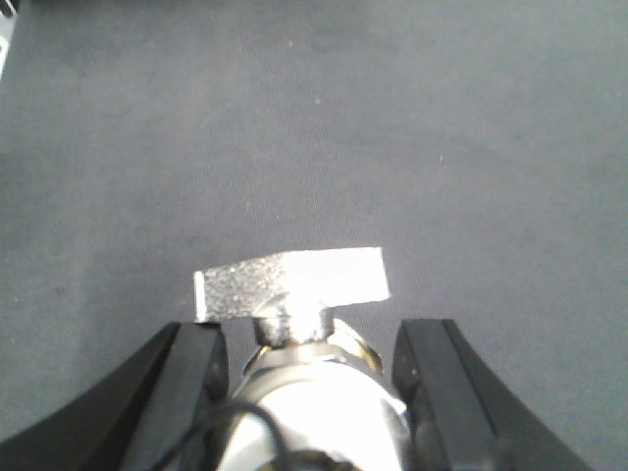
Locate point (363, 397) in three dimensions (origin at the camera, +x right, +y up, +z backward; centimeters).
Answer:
(1.1, -3.5, -9.3)

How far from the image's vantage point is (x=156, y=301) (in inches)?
19.26

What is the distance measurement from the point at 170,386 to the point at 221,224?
448 mm

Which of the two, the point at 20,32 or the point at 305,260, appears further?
the point at 20,32

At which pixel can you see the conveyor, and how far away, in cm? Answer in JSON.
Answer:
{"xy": [314, 118], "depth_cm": 61.5}

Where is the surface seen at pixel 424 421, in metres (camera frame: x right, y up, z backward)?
(0.021, -0.036, -0.086)

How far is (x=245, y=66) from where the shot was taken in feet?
2.201

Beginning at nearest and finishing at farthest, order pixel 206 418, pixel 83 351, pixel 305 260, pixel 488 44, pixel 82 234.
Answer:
1. pixel 206 418
2. pixel 305 260
3. pixel 83 351
4. pixel 82 234
5. pixel 488 44

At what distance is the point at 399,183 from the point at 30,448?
51.1 centimetres

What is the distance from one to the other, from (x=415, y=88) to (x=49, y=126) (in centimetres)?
47.5

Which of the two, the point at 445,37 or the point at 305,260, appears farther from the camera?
the point at 445,37

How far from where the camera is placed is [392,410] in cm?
9.3

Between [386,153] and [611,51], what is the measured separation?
0.357 meters

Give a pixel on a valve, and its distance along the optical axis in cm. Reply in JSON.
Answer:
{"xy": [309, 378], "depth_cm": 9.6}

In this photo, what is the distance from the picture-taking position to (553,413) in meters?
0.418

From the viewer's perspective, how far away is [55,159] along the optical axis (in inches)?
23.60

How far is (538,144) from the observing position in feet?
1.896

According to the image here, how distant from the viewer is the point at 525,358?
444 mm

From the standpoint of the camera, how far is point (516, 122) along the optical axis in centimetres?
59.9
